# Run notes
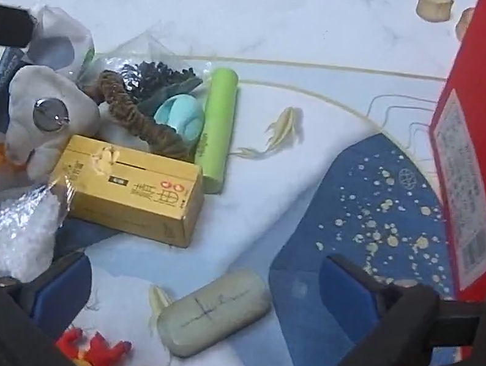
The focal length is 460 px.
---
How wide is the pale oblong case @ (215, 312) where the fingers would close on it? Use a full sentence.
In reality, the pale oblong case @ (215, 312) is 0.024 m wide.
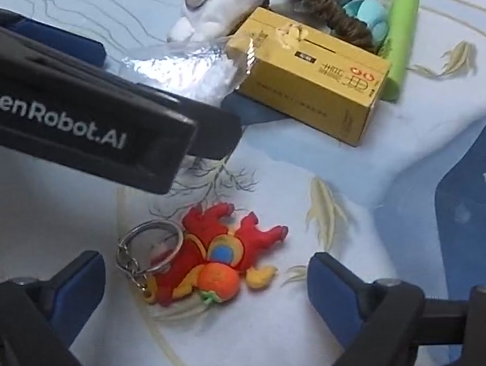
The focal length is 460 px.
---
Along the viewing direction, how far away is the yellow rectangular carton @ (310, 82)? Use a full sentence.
The distance between the lens and the yellow rectangular carton @ (310, 82) is 0.188 m.
